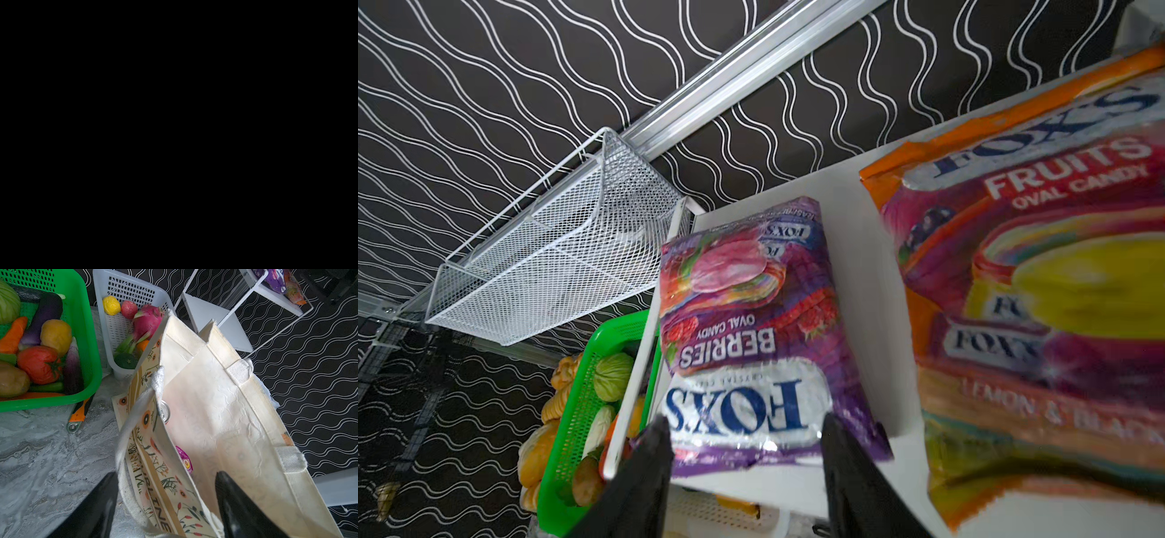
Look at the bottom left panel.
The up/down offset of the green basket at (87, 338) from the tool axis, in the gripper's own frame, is four centimetres up.
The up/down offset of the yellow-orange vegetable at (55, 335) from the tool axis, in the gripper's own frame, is five centimetres up.
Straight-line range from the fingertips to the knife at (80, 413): thirty-three centimetres.
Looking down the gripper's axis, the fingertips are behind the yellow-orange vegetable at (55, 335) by thirty centimetres.
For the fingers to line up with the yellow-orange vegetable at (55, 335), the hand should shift twenty-five centimetres to the left.
